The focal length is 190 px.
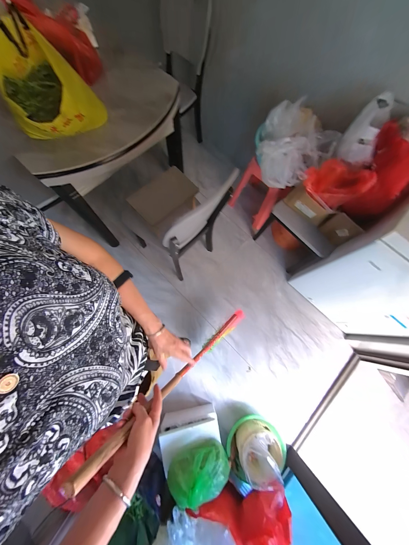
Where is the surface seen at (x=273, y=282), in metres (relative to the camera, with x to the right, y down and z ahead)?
(0.535, 0.080, 1.463)

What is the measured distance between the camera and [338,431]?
1.507 meters

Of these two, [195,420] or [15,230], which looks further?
[195,420]

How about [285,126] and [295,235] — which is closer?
[285,126]

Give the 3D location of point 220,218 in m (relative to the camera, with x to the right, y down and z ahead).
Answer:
(0.139, -0.458, 1.588)

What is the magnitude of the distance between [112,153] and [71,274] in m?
0.805

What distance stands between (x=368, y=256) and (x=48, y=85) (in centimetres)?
148.2

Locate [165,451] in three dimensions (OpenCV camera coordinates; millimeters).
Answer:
(-200, 914, 955)

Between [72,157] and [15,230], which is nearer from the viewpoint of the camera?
[15,230]

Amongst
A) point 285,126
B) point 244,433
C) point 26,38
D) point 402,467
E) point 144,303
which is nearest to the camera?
point 144,303

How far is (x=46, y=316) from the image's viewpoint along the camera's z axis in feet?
0.655

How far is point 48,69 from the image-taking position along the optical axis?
717mm

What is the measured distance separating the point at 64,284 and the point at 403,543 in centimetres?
239.2

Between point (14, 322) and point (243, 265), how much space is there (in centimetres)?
143.0

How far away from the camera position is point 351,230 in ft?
3.223

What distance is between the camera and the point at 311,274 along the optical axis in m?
1.214

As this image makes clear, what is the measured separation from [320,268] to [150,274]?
1152 millimetres

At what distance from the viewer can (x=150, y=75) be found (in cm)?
101.3

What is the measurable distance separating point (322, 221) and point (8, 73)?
1.508 meters

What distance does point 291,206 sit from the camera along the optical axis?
3.723ft

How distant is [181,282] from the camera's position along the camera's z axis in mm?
1447

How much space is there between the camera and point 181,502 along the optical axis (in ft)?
2.743

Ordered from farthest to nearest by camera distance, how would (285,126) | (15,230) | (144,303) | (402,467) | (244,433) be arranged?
(402,467)
(244,433)
(285,126)
(144,303)
(15,230)
